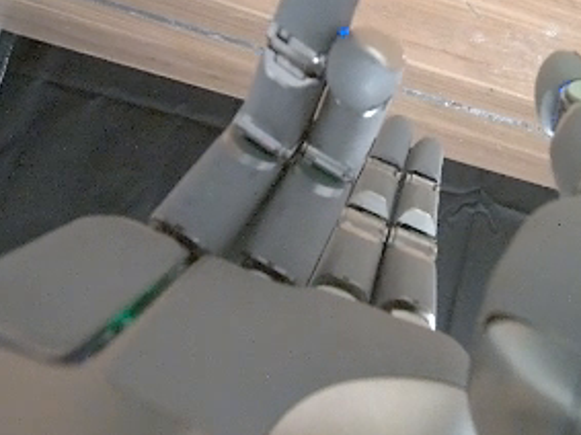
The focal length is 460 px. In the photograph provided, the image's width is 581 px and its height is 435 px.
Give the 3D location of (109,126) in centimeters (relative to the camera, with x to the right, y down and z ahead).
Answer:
(-26.9, -13.4, 76.6)

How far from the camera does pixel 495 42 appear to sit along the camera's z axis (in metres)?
0.318

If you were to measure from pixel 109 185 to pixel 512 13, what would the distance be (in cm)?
64.4

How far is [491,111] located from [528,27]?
0.183m

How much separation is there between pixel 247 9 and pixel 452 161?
0.447 meters

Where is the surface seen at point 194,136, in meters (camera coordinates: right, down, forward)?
(-0.142, -0.119, 0.748)

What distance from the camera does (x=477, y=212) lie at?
718 millimetres

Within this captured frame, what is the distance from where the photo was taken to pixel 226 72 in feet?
2.000

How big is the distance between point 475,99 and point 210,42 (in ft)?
0.964

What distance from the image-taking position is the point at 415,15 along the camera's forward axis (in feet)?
1.045

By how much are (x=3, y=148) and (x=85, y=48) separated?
0.202m

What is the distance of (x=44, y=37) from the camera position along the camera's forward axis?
72.6 cm

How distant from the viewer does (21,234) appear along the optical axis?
779mm

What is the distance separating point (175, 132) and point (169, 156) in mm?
37

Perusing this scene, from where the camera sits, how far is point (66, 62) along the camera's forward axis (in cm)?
77.1

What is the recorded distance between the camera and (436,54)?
1.213ft

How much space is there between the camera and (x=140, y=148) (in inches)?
29.88

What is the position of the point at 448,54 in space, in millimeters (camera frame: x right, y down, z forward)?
(135, -128, 363)
